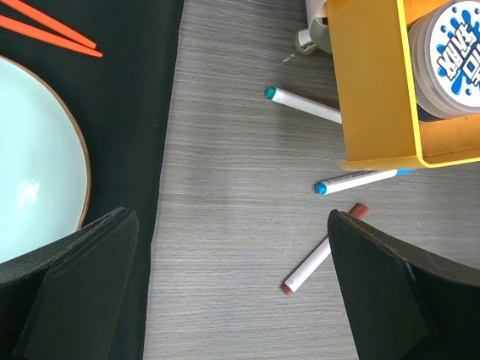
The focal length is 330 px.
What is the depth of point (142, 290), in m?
0.293
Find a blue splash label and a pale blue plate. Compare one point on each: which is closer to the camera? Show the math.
Blue splash label: at (469, 47), depth ≈ 18.0 cm
Pale blue plate: at (29, 166), depth ≈ 26.6 cm
Depths: 18.0 < 26.6
Closer: blue splash label
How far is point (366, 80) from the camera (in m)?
0.204
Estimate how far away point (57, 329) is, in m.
0.084
